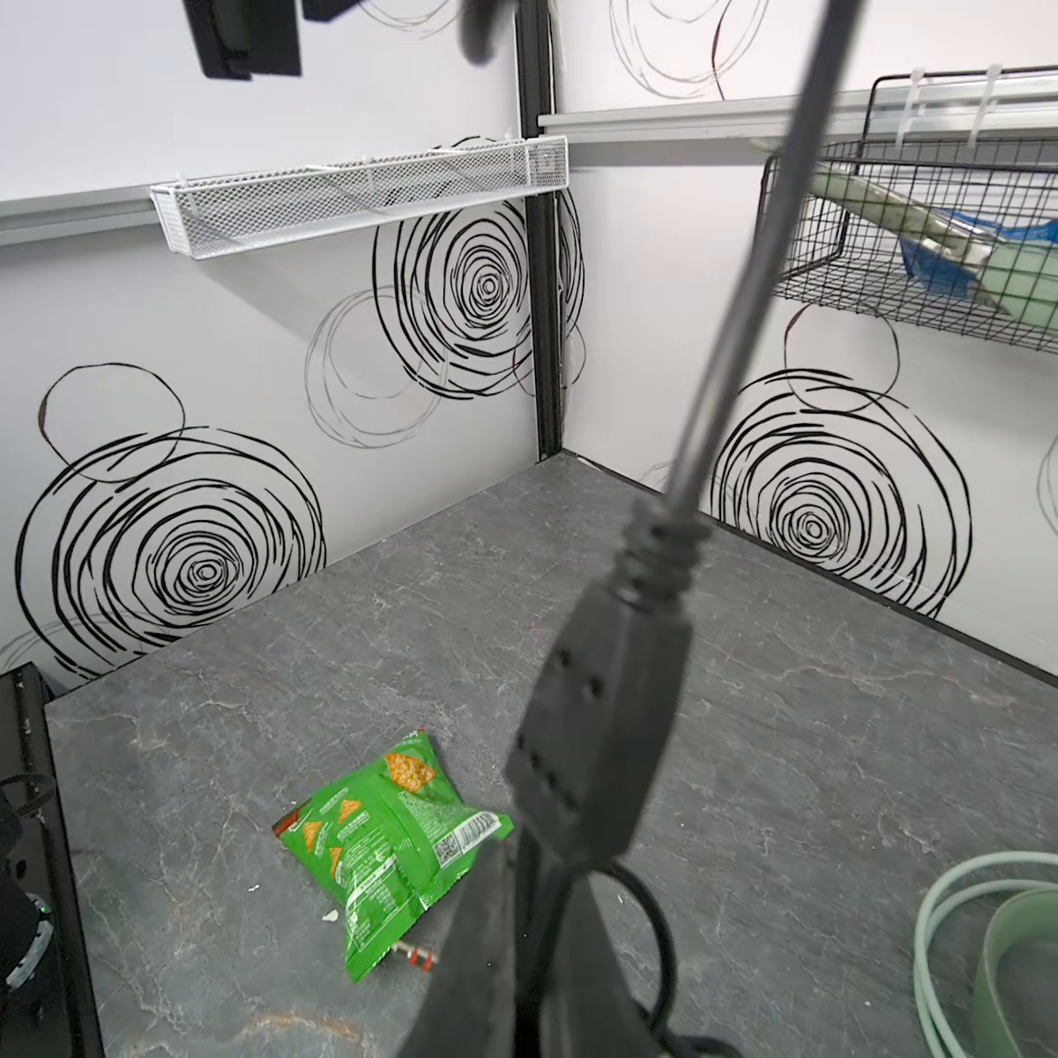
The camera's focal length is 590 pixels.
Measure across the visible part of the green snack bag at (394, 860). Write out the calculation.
Actual size ≈ 11.6 cm
Edges: (326, 787), (434, 903)
Apparent size = √((434 − 326)² + (903 − 787)²) = 158 px
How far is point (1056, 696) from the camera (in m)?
0.512
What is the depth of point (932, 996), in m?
0.320
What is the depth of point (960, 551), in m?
0.591
